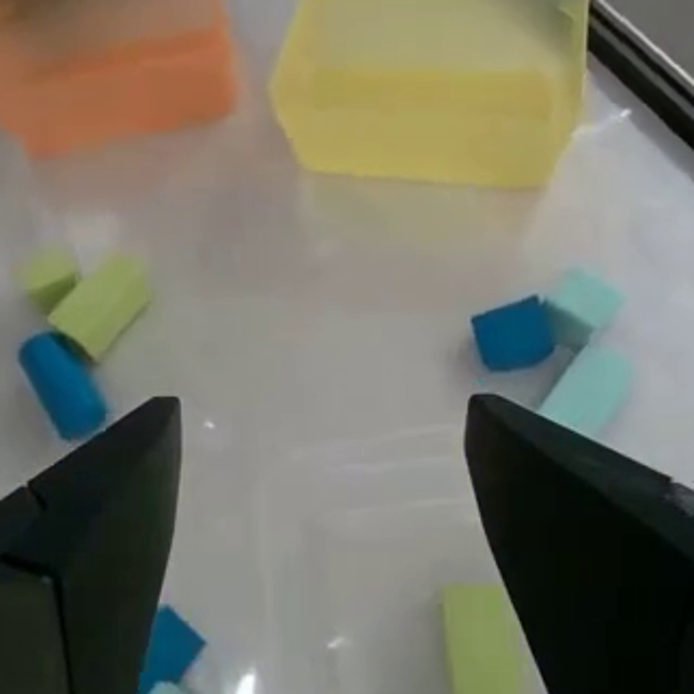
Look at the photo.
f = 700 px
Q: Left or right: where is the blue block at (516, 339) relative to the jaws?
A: Right.
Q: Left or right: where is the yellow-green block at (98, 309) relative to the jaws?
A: Left.
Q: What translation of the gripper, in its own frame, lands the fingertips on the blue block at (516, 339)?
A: 4.7in right, then 3.5in down, then 10.0in forward.
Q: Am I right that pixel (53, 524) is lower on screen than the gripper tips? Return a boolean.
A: True.
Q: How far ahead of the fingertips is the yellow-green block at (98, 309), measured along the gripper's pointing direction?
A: 11.7in.
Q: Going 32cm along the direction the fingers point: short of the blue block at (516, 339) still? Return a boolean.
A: False
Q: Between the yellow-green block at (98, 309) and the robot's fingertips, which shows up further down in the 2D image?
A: The robot's fingertips.
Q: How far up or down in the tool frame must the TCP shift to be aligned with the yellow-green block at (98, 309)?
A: 3.5in down.
